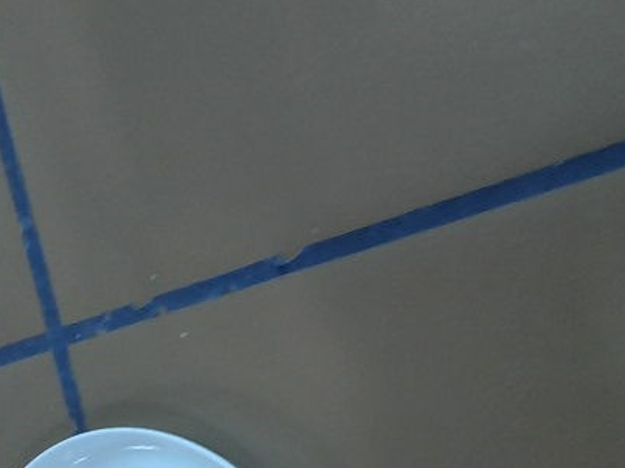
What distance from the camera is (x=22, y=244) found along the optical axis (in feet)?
1.210

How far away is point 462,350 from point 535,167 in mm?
80

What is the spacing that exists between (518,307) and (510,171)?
5.5cm

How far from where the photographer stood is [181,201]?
34.2 cm

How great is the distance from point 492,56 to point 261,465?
20.4 centimetres

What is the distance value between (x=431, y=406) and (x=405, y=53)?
0.493ft

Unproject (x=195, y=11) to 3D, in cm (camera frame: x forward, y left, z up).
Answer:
(34.4, 5.5, 10.4)

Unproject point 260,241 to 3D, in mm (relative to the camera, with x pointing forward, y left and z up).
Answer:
(329, 24, -4)

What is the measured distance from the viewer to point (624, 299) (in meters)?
0.284

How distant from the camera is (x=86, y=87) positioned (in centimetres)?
36.0

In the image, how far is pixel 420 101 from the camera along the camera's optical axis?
1.020 ft

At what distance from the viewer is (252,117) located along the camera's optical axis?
13.12 inches

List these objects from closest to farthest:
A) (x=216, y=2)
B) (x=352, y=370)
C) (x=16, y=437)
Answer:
(x=352, y=370)
(x=216, y=2)
(x=16, y=437)

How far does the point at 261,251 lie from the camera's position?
0.329 meters

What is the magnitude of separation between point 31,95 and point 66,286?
10.0 centimetres

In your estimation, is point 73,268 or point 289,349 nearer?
point 289,349

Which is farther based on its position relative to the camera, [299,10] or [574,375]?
[299,10]

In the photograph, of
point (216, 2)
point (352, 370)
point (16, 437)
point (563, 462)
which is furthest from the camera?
point (16, 437)

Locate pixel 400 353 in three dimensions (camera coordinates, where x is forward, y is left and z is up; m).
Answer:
(0.308, -0.038, -0.052)

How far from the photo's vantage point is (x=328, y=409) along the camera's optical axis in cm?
31.6

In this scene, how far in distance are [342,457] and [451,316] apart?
0.079 metres

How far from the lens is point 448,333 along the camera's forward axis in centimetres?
30.3

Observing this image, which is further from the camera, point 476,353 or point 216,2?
point 216,2
